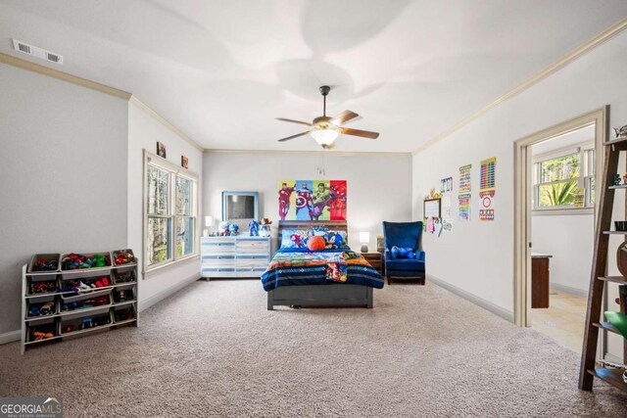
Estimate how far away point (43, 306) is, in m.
2.70
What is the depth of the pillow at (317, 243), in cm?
523.4
